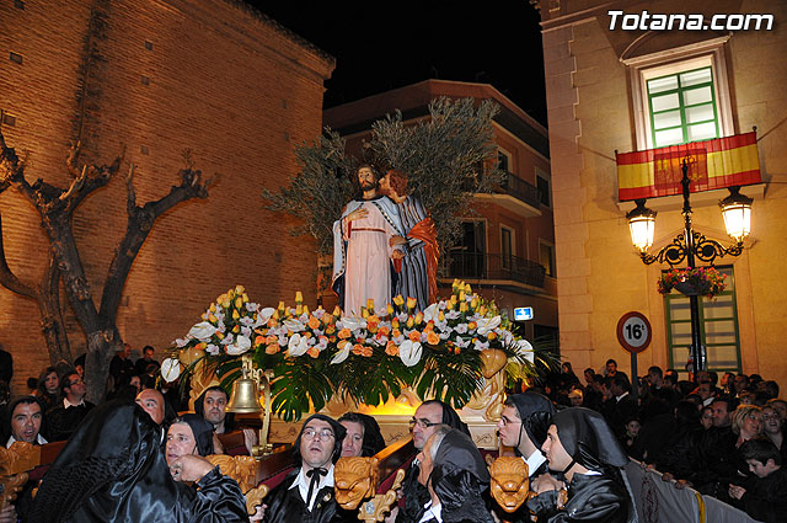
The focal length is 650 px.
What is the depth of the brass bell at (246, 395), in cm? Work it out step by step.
Edge pixels: (242, 377), (242, 414)
Real span ≈ 24.6 cm
Span in pixels = 414 - 377 = 37 px
Depth = focal length * real span / span in pixels = 650 * 24.6 / 37 = 432.2 cm
